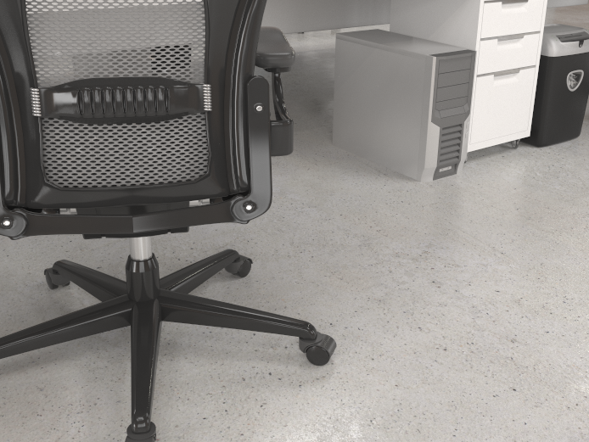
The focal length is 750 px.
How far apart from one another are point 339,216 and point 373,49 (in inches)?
28.2

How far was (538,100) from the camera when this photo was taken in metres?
2.98

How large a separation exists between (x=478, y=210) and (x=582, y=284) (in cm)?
53

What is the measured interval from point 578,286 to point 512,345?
1.25ft

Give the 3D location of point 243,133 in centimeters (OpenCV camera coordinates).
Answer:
(-9, -15, 130)

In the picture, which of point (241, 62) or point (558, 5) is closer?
point (241, 62)

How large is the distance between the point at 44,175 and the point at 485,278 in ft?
3.99

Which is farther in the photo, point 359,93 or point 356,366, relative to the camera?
point 359,93

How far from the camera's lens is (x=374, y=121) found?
9.20 ft

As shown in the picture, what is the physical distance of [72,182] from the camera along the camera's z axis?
1.26 metres

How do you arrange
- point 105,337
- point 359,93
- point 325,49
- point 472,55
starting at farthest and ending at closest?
1. point 325,49
2. point 359,93
3. point 472,55
4. point 105,337

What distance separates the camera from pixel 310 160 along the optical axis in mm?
2871

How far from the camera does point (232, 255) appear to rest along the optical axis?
6.35 feet

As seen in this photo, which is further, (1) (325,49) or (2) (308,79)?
(1) (325,49)

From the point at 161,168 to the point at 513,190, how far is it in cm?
166

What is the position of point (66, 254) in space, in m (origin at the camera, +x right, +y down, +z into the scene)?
(-0.63, 0.09, 2.12)

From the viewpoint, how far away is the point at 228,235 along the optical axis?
2.24m

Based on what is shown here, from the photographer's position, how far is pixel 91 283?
1747mm

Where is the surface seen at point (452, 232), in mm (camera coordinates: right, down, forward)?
(484, 34, 2277)

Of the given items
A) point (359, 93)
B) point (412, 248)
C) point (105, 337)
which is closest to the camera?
point (105, 337)

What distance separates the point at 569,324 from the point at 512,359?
0.76 ft

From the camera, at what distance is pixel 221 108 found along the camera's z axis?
4.23ft

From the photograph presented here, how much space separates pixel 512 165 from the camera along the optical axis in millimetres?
2855
